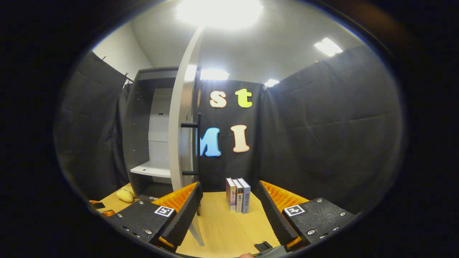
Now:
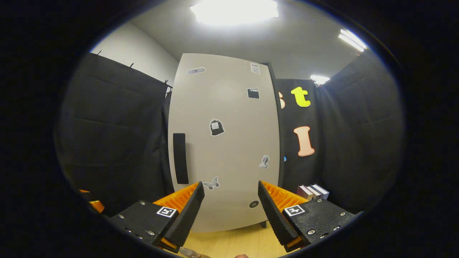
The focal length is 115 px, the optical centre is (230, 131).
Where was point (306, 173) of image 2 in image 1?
[240, 168]
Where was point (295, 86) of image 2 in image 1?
[241, 87]
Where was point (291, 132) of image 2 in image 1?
[228, 129]
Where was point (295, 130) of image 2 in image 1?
[232, 128]
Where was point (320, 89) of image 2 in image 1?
[265, 91]
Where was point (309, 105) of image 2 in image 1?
[250, 106]
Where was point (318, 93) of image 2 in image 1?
[262, 95]
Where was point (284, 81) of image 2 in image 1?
[232, 83]
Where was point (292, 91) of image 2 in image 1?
[236, 92]
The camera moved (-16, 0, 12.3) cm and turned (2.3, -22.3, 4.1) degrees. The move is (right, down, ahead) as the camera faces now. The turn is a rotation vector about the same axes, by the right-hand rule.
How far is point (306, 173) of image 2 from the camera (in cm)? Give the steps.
Same point in image 1: (240, 168)
Lens distortion: too large to triangulate
Estimated depth ≈ 80.7 cm
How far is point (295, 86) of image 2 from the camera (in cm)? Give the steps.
Same point in image 1: (241, 87)
Lens distortion: too large to triangulate
Estimated depth ≈ 105.6 cm
